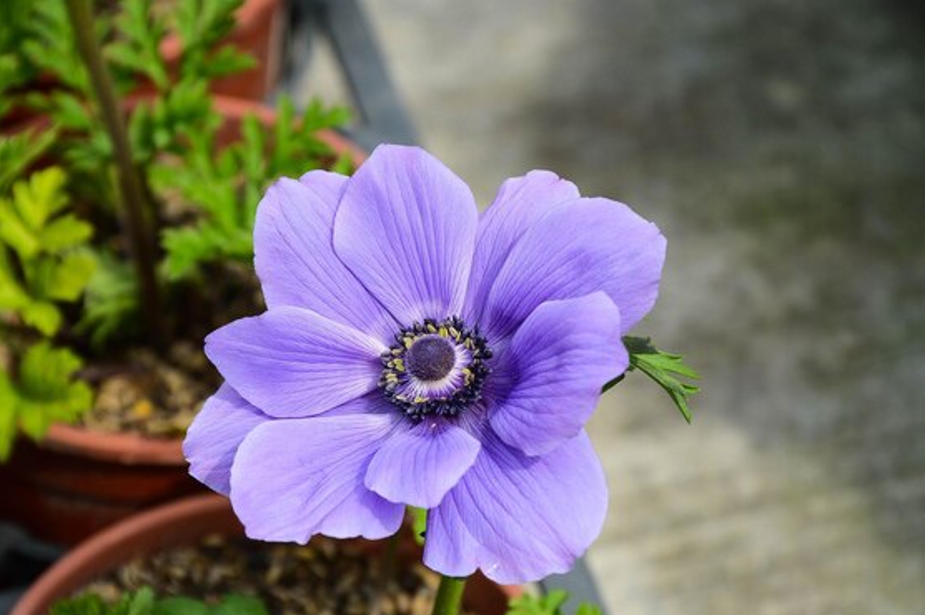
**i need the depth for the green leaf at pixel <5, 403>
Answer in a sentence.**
By my estimate, the green leaf at pixel <5, 403> is 579 mm from the camera.

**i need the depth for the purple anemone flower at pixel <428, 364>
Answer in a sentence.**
By my estimate, the purple anemone flower at pixel <428, 364> is 462 mm from the camera.

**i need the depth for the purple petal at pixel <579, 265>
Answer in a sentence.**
By my estimate, the purple petal at pixel <579, 265> is 443 mm from the camera.

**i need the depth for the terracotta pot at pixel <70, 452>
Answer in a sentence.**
By my estimate, the terracotta pot at pixel <70, 452> is 595 mm from the camera.

